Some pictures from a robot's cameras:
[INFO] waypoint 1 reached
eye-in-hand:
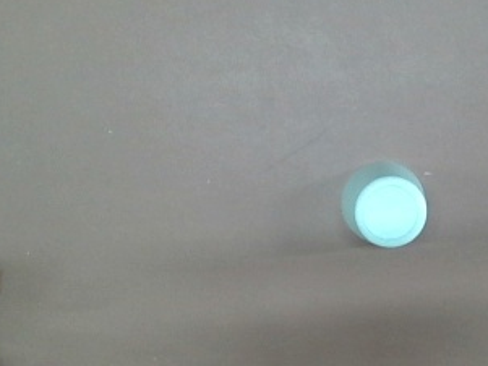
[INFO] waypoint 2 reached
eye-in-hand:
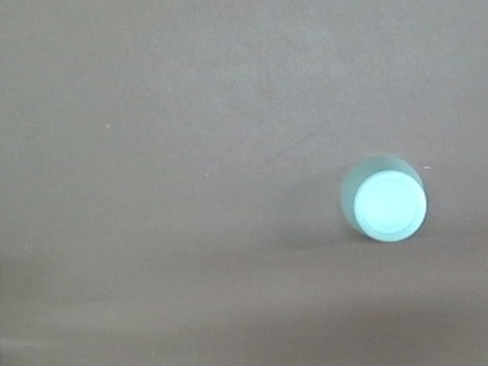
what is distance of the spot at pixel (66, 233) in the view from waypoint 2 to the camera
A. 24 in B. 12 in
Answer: A. 24 in
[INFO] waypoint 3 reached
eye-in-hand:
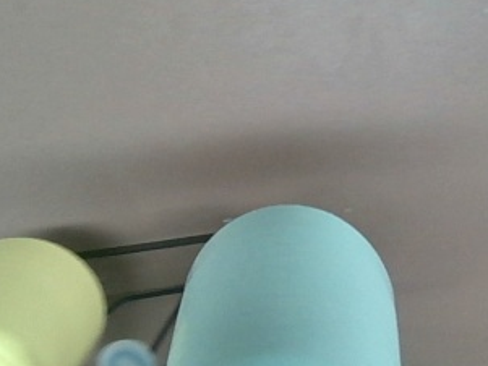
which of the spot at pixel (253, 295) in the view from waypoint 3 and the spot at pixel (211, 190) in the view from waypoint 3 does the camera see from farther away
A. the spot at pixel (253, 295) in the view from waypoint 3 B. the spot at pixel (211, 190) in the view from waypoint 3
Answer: B. the spot at pixel (211, 190) in the view from waypoint 3
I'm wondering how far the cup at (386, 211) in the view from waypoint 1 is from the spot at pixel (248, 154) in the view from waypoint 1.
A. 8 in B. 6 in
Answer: B. 6 in
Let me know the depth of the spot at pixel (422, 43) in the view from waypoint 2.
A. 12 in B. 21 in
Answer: B. 21 in
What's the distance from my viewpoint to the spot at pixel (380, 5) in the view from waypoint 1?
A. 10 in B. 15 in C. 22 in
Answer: C. 22 in
